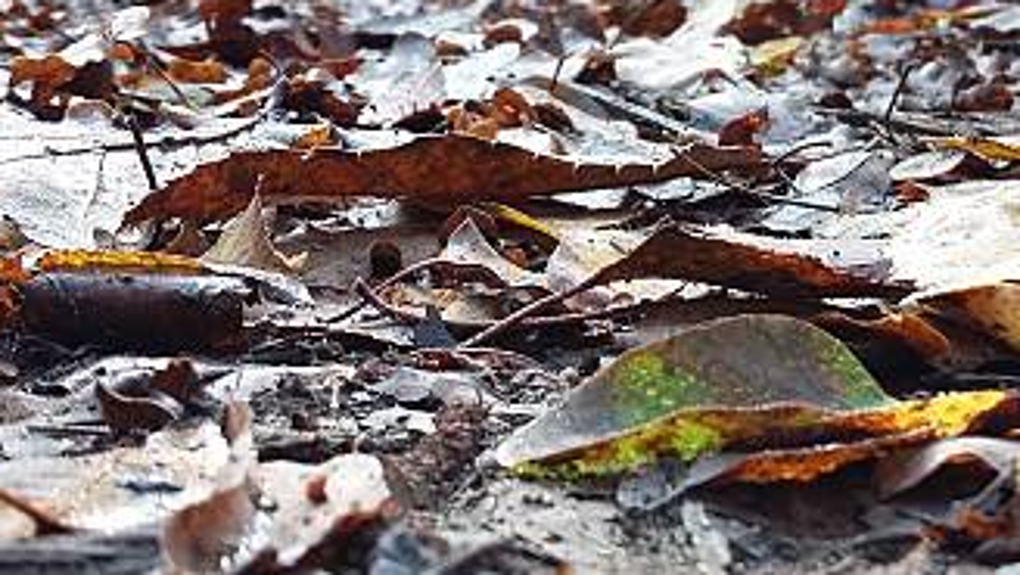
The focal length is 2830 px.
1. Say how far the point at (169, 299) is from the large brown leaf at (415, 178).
7.5 cm
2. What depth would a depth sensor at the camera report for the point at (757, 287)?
39.3 cm
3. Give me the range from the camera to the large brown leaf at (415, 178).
44.4 cm
